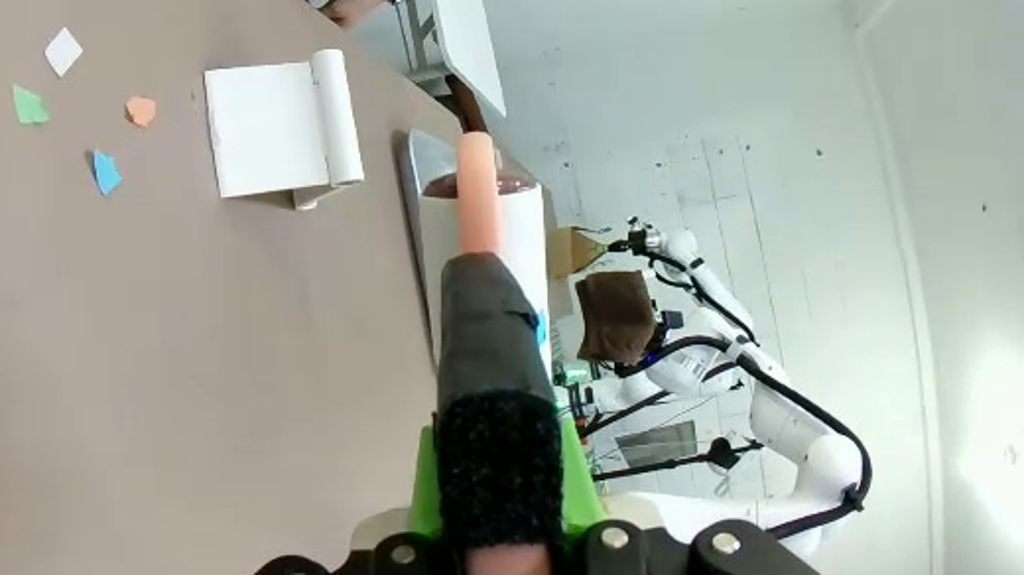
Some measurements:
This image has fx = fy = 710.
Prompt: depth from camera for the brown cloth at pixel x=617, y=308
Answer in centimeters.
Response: 115 centimeters

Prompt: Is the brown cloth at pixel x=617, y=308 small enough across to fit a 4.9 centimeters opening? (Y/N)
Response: N

